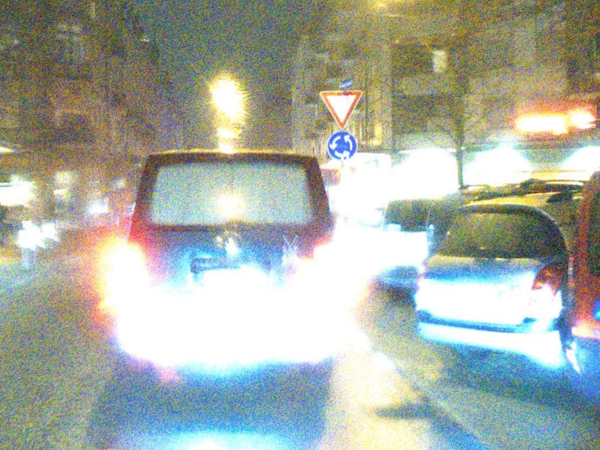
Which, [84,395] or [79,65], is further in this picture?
[79,65]

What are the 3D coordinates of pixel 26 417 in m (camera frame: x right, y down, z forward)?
(-2.08, 1.40, 7.05)

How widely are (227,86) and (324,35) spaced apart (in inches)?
443

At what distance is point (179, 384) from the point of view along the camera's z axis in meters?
7.56

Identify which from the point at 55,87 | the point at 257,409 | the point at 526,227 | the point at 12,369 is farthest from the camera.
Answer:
the point at 55,87

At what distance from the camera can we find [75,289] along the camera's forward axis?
16909 mm

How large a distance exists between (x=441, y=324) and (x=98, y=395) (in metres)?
3.05

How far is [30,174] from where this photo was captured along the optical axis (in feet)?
167

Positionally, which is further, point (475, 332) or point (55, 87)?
point (55, 87)

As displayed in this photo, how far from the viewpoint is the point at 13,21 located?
44.8 metres

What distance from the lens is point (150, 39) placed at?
40643mm

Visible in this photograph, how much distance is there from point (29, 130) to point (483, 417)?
4682 centimetres

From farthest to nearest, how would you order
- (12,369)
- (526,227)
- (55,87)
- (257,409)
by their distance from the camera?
(55,87) → (12,369) → (526,227) → (257,409)

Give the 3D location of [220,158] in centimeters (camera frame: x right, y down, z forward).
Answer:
(-64, -51, 752)

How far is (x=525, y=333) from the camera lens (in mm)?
7807

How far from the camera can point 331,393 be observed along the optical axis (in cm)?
778

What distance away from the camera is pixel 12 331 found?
11.0 metres

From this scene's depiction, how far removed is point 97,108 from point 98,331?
4974 cm

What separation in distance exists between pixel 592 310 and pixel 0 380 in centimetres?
489

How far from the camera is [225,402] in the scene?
24.2 ft

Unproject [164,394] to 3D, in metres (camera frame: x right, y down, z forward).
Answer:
(-1.09, 1.30, 7.47)

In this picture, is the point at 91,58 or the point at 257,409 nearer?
the point at 257,409

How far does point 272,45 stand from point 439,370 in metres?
10.7
